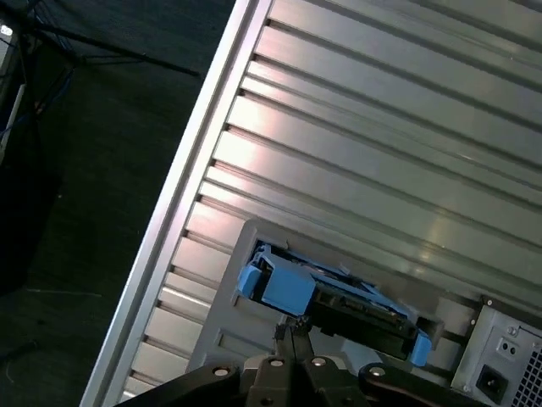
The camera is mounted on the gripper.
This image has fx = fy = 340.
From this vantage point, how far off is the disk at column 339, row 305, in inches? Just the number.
7.8

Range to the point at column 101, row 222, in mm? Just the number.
1166

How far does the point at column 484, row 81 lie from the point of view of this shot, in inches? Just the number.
13.8

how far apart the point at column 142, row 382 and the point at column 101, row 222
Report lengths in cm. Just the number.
94.6

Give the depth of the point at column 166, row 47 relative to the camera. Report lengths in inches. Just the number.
46.6

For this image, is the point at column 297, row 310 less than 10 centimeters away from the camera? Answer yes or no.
no

